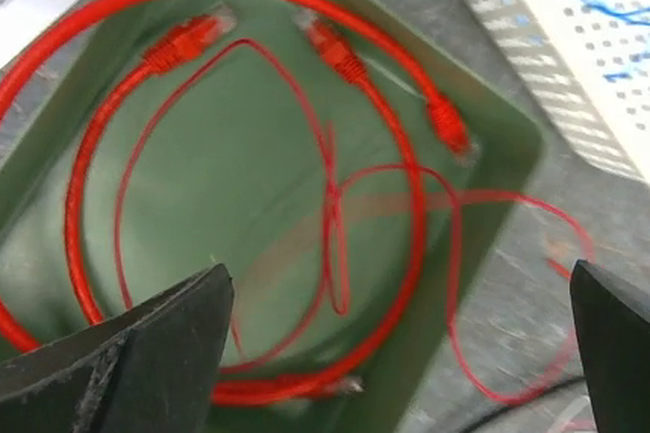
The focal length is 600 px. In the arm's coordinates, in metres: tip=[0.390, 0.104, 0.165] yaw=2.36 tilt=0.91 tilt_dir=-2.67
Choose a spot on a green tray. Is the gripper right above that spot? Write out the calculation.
Green tray: at (497, 144)
Where the gripper would land: (287, 237)
Error right in the picture ≈ 0.103 m
Error up in the picture ≈ 0.046 m
Picture right, in the arm's axes = (cos(yaw), sin(yaw)) = (cos(2.36), sin(2.36)) = (-0.710, 0.704)
Picture up, in the arm's axes = (-sin(yaw), cos(yaw)) = (-0.704, -0.710)
Move = error right * picture right + error up * picture up = 0.103 * (-0.710, 0.704) + 0.046 * (-0.704, -0.710) = (-0.106, 0.040) m
Goal = tip + move = (0.390, 0.104) + (-0.106, 0.040) = (0.284, 0.144) m
Length of the move = sqrt((-0.106)^2 + 0.040^2) = 0.113 m
Lined up (within 0.02 m)? 0.113 >= 0.02, so no
